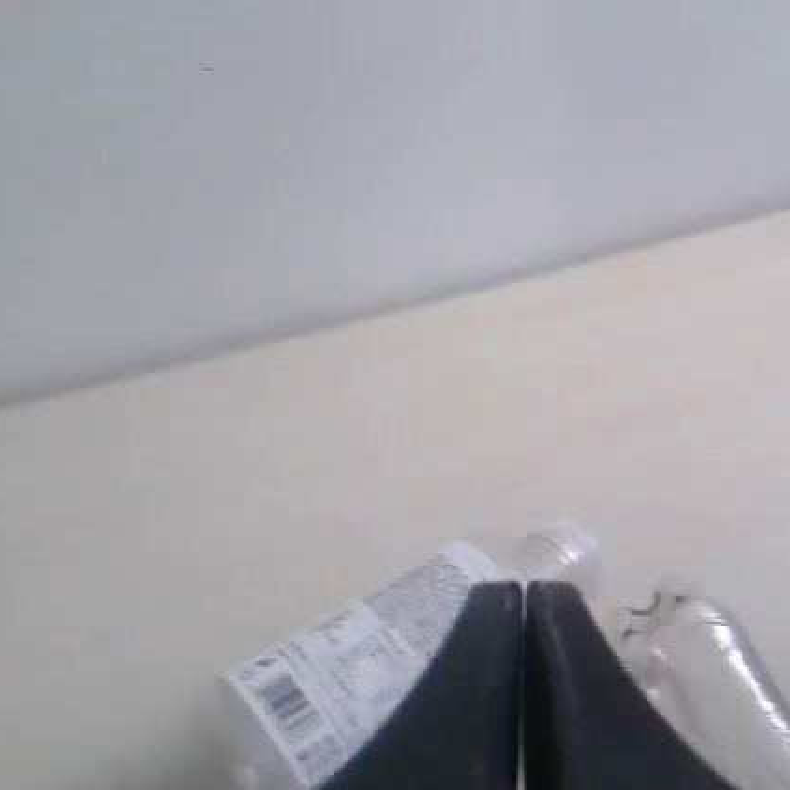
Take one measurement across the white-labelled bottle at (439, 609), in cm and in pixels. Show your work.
Physical span ≈ 17.2 cm
Endpoints: (227, 763), (564, 520)
Span in the image = √((564 - 227)² + (763 - 520)²) = 415 px
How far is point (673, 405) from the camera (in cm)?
56.3
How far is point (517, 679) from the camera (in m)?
0.095
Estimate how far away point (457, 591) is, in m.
0.366
